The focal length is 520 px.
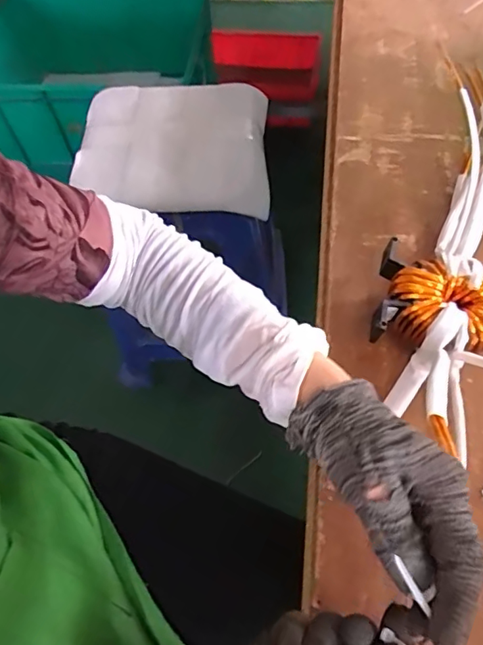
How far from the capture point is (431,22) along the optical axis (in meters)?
0.698

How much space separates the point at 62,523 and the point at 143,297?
0.213 m

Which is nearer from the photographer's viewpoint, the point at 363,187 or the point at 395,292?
the point at 395,292

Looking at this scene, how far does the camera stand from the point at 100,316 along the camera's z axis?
4.004 feet

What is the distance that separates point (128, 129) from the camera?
2.886 feet

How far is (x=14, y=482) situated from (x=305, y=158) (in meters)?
1.305

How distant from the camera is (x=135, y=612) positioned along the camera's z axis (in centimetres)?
45.4

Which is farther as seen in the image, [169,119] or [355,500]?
[169,119]

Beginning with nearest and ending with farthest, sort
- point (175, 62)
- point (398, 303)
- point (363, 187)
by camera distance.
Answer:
point (398, 303) < point (363, 187) < point (175, 62)

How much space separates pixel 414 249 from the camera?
0.516 m

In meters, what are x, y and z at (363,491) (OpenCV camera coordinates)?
(0.063, 0.088, 0.268)

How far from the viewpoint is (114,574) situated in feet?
1.491

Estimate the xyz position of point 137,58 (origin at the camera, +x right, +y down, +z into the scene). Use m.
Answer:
(-0.288, -0.733, 1.451)

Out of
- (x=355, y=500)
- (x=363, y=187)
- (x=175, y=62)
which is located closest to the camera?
(x=355, y=500)

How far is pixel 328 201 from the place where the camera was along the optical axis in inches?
22.30

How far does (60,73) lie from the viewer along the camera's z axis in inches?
58.88

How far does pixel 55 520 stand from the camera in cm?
44.6

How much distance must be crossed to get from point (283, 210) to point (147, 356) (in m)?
0.587

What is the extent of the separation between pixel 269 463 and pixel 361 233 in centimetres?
75.2

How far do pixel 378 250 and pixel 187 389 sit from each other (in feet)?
2.575

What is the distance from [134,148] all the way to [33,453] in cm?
55.2

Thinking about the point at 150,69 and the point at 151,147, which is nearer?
the point at 151,147

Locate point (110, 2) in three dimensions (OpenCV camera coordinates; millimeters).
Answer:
(-343, -841, 1372)
